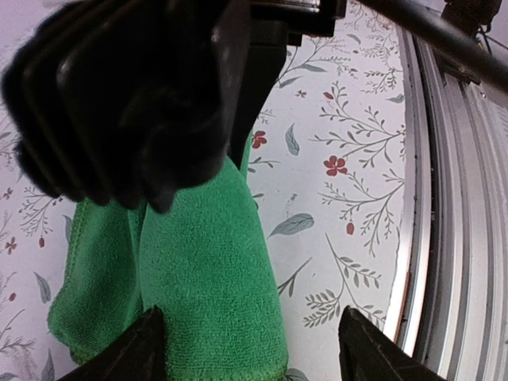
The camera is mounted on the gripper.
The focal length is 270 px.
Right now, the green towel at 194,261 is 1.3 inches from the gripper tips.
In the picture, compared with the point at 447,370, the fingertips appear higher.
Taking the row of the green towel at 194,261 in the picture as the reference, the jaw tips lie below it.
